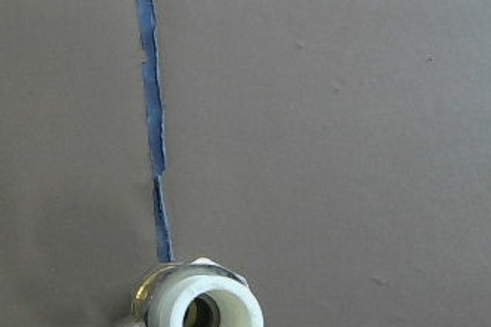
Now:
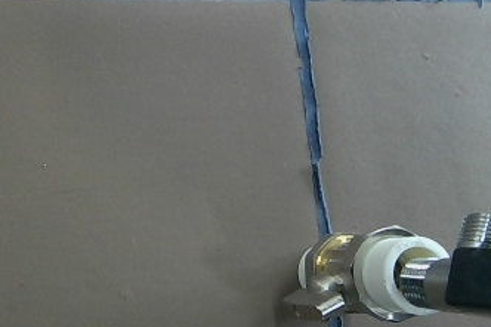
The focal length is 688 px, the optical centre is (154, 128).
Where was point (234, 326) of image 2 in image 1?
out of view
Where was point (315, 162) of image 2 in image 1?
[157, 175]
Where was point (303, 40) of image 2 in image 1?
[149, 30]
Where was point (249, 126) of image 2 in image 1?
[76, 134]
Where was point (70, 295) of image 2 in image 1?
out of view
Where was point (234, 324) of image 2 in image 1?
out of view
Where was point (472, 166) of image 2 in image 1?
[352, 175]
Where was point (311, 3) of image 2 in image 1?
out of view
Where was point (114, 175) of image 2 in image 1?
out of view
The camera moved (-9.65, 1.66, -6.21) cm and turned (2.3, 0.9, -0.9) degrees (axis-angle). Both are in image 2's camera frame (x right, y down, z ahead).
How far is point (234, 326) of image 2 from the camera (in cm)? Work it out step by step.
Same point in image 1: out of view, so can't triangulate
Estimated depth ≈ 36.5 cm
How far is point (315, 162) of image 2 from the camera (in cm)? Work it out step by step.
Same point in image 1: (157, 175)
Lens distortion: small
With the camera's turn undone = (157, 175) rotated by (-2.3, -0.9, 0.9) degrees = (145, 203)
Parallax in x = 145 - 315 = -170 px
Pixels from centre = 145 - 154 = -9 px
Depth = (focal length × move right - pixels from centre × move ahead) / parallax = (688 × (-9.65) - (-9) × (-6.21)) / (-170) = (-6639.2 - 55.89) / (-170) = -6695.09 / (-170) = 39.4 cm
